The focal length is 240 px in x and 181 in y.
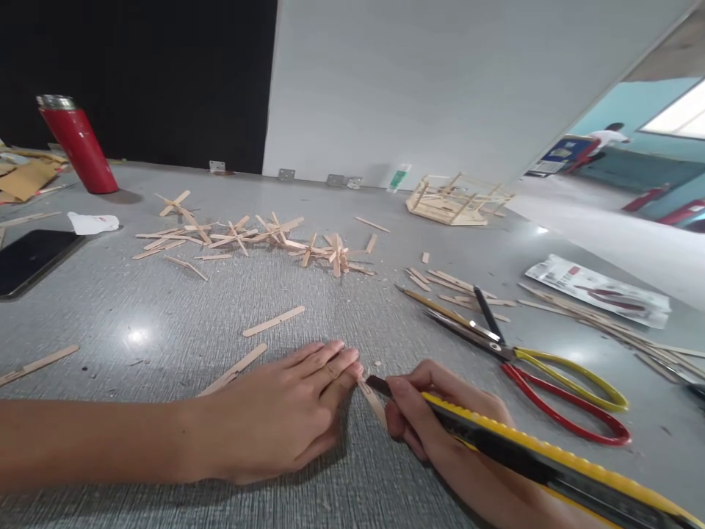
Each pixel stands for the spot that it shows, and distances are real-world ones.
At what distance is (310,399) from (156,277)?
0.894 feet

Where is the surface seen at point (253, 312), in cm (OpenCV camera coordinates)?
(-12.1, 8.1, 28.0)

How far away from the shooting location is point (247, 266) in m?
0.347

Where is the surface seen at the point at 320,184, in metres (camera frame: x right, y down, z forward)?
(-0.099, -0.332, 0.750)

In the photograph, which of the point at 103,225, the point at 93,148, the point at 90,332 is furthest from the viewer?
the point at 93,148

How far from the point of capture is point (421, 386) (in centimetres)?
22.5

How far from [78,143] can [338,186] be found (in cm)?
64.3

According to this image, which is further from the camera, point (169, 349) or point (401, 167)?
point (401, 167)

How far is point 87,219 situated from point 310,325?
0.421 m

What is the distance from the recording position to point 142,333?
0.205 meters

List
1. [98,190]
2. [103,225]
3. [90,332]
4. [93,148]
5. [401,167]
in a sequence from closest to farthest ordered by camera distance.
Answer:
[90,332] → [103,225] → [93,148] → [98,190] → [401,167]

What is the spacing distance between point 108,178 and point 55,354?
48.5cm

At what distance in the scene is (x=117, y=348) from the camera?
0.185 metres

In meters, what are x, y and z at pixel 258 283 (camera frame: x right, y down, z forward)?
(-0.133, 0.037, 0.323)

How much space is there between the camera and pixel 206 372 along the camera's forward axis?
20.5 centimetres

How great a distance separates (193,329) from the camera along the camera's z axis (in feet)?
0.760

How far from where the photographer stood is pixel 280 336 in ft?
0.880

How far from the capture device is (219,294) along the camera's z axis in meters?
0.284

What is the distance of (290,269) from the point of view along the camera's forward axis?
1.219 feet

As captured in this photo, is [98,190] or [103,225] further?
[98,190]

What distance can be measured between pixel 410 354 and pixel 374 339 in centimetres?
4.3

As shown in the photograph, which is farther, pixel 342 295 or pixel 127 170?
pixel 127 170

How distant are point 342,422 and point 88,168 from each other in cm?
67.7
